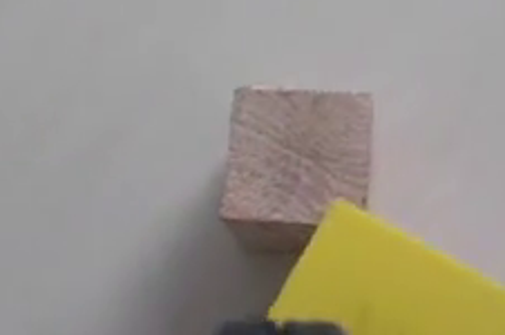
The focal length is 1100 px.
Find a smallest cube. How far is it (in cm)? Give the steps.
Position in the image: (298, 148)
Edges: (292, 250), (301, 90)
Size in pixels = sqrt((301 - 292)^2 + (250 - 90)^2) = 160 px
Actual size: about 5.8 cm
Distance = focal length * actual size / size in pixels = 1100 * 5.8 / 160 = 39.9 cm
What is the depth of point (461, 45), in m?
0.436
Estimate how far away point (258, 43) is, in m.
0.443
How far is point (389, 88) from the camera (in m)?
0.432
